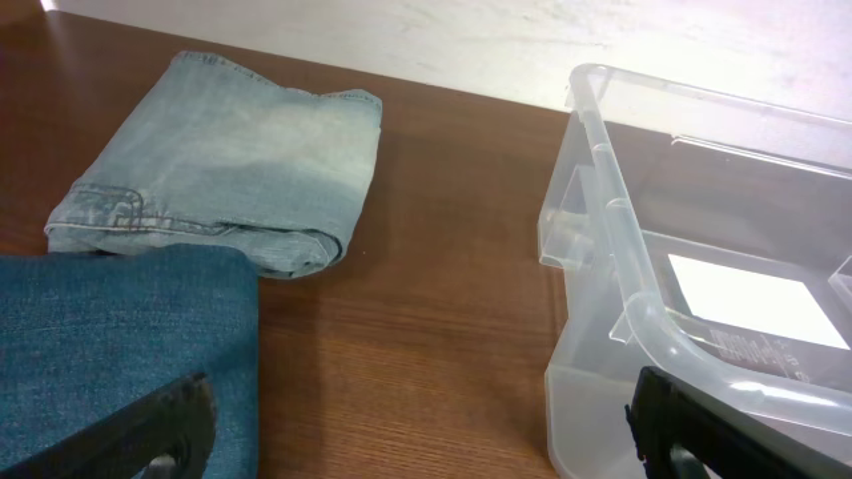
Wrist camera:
(1) Suppose the planner mirrors the frame horizontally. Which side, right or left, holds the container at [696, 217]?
Solution: left
(2) Which side border of the image, left or right, has more space between it and the container at [696, 217]?
Solution: left
